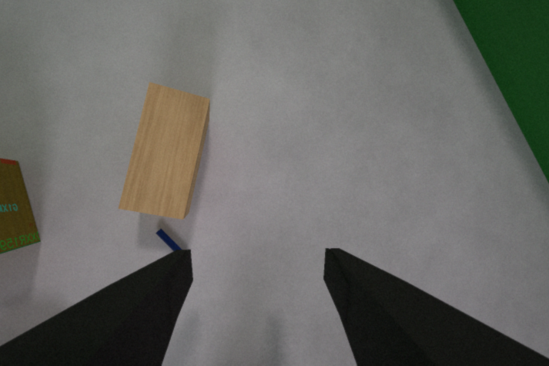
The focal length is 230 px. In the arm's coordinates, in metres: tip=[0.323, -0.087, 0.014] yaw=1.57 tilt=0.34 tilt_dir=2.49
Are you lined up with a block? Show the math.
Block: pixel (166, 152)
Going straight down, the gripper lands at: (234, 229)
Gap right in the picture ≈ -0.050 m
Gap up in the picture ≈ 0.060 m
Picture right, in the arm's axes = (cos(yaw), sin(yaw)) = (cos(1.57), sin(1.57)) = (0.001, 1.000)
Picture up, in the arm's axes = (-sin(yaw), cos(yaw)) = (-1.000, 0.001)
Move = gap right * picture right + gap up * picture up = -0.050 * (0.001, 1.000) + 0.060 * (-1.000, 0.001) = (-0.060, -0.050) m
Target = tip + move = (0.323, -0.087) + (-0.060, -0.050) = (0.263, -0.137) m
Length of the move = sqrt((-0.060)^2 + (-0.050)^2) = 0.078 m
Lined up (within 0.02 m)? 0.078 >= 0.02, so no
